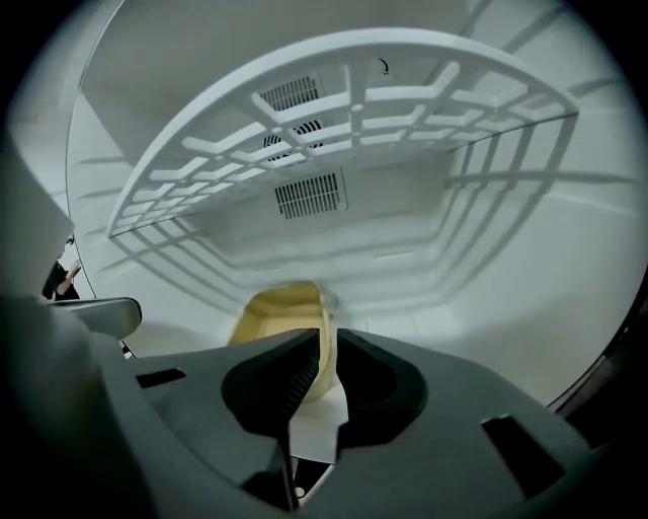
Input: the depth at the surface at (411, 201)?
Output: The surface at (411, 201) sits about 18 centimetres away.
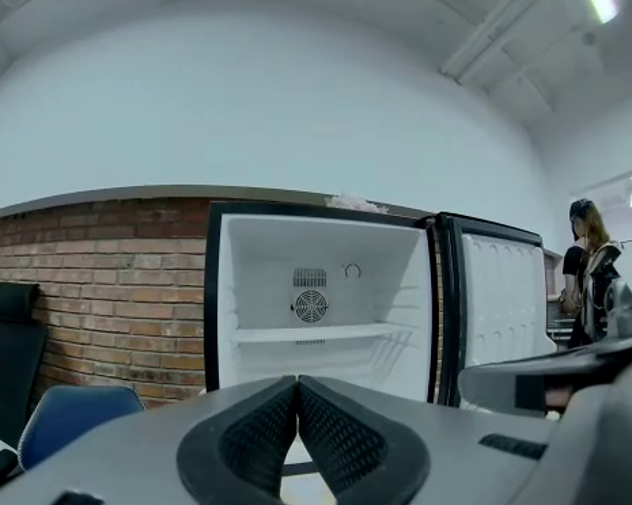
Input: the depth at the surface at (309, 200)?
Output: The surface at (309, 200) sits about 75 centimetres away.
